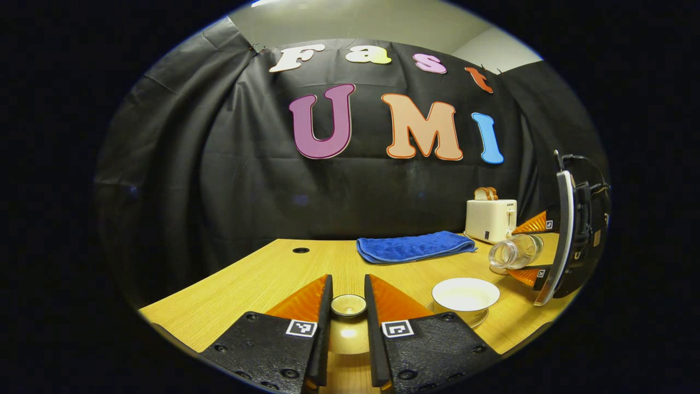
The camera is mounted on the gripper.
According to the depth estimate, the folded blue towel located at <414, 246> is 43.9cm from the camera.
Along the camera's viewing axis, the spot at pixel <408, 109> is 57.3cm out.
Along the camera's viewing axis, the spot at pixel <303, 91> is 60.1cm out.
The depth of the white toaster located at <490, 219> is 42.3cm.
